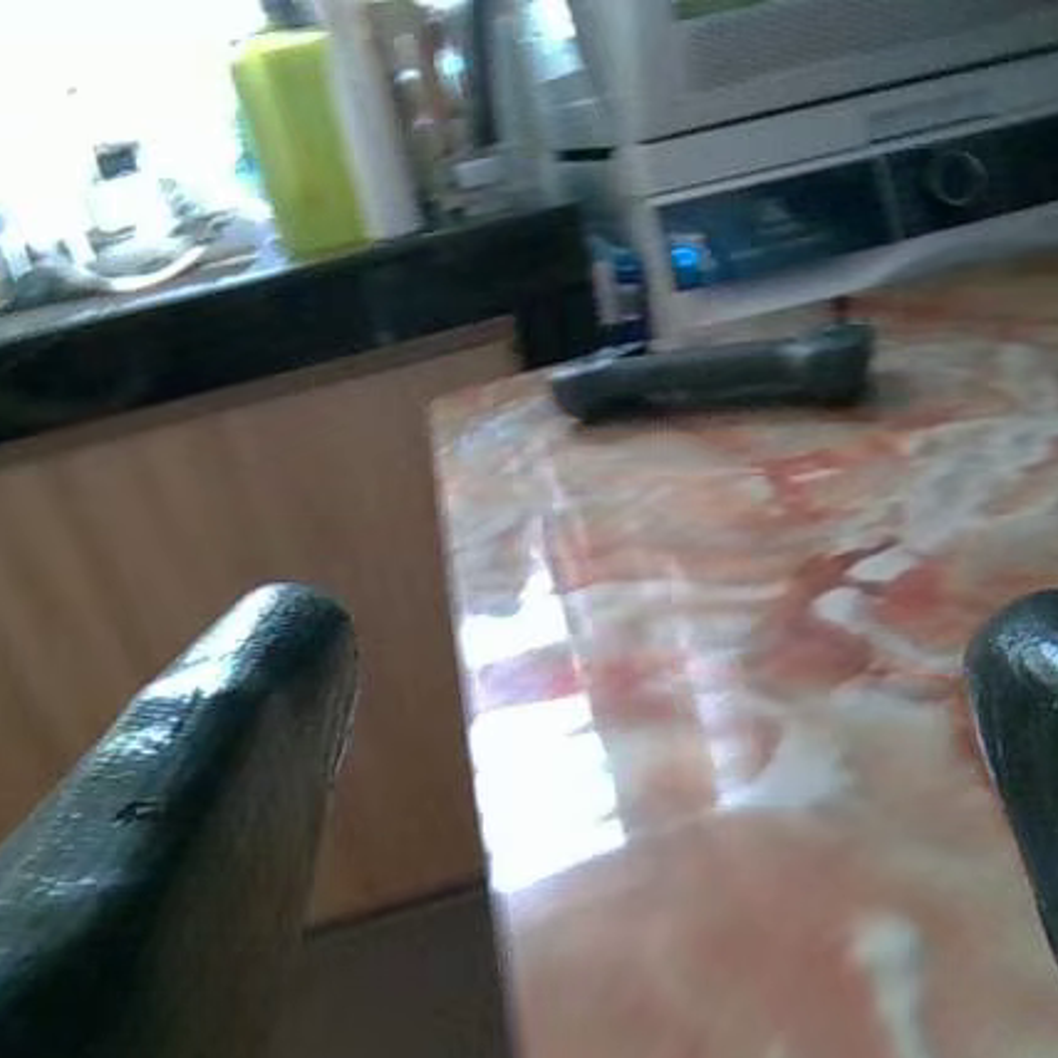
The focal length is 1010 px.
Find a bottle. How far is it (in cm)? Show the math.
Pixel: (281, 63)
Edges: (252, 135), (340, 119)
Size in the image = √((340 - 252)² + (135 - 119)²) = 89 px
Physical size ≈ 8.3 cm
Depth = focal length × physical size / size in the image = 1010 × 8.3 / 89 = 94.2 cm
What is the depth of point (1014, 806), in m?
0.094
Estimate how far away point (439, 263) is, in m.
0.898
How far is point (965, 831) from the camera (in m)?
0.237
